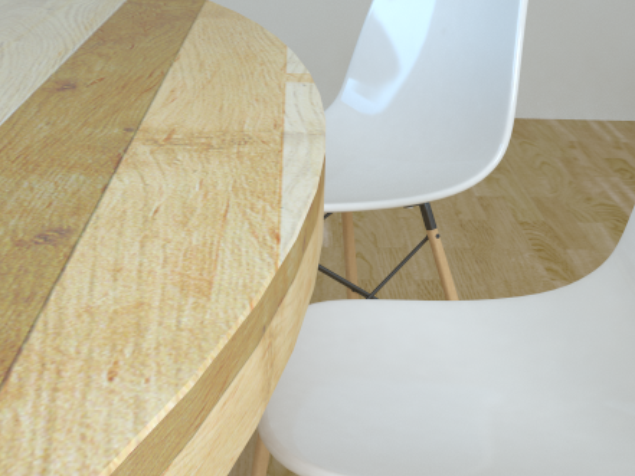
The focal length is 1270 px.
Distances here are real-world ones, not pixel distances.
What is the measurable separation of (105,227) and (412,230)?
245 cm

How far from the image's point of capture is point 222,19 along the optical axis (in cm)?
147

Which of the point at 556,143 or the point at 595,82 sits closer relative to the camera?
the point at 556,143

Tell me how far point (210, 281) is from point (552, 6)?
3853 millimetres

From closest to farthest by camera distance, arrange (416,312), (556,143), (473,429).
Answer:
(473,429), (416,312), (556,143)

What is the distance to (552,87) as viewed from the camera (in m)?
4.38

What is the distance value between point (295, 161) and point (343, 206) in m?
0.80

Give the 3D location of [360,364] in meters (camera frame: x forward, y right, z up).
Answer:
(1.21, 0.04, -0.12)

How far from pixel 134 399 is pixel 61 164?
358mm

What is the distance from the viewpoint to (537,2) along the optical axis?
4.29 m

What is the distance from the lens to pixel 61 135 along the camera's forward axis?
35.6 inches

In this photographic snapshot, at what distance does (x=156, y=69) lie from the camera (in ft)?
3.78

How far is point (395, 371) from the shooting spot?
3.95 feet

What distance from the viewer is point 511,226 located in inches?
125

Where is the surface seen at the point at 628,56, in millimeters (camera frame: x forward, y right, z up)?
(4353, 1087, 632)

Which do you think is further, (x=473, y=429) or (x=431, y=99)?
(x=431, y=99)

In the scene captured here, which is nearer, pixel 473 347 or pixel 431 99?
pixel 473 347

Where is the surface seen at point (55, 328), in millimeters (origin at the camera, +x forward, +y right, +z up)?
(569, -112, -38)

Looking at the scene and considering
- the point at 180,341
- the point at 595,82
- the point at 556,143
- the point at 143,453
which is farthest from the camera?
the point at 595,82

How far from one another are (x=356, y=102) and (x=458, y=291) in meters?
0.79

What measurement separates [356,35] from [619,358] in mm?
3211

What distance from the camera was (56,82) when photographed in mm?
1083

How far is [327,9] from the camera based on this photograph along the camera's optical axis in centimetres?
429
